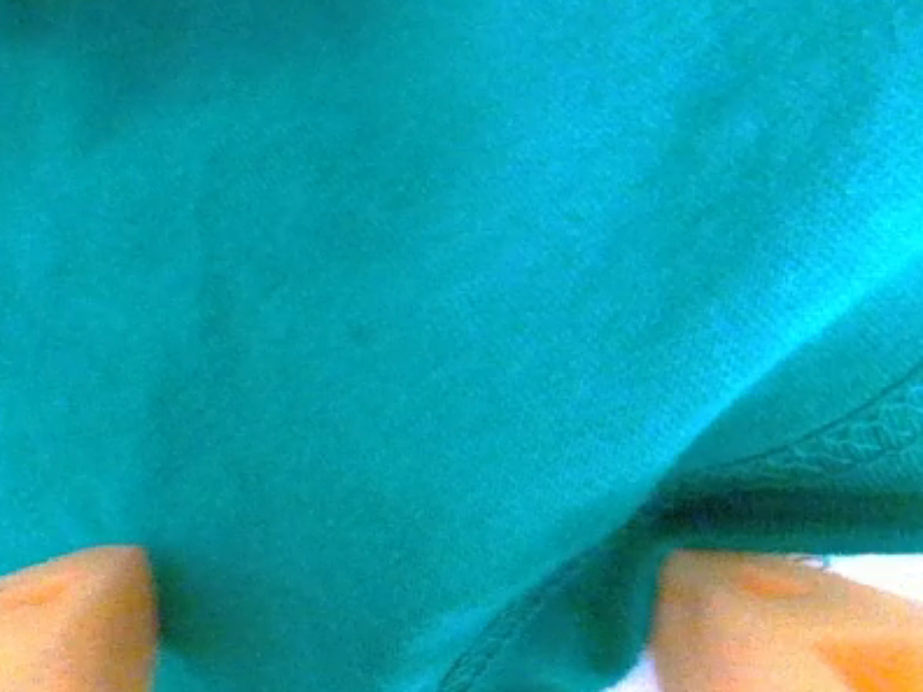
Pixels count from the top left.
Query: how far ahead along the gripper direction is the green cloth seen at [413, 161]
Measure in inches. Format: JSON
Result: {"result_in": 0.5}
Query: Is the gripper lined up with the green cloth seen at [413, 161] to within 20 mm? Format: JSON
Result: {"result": false}
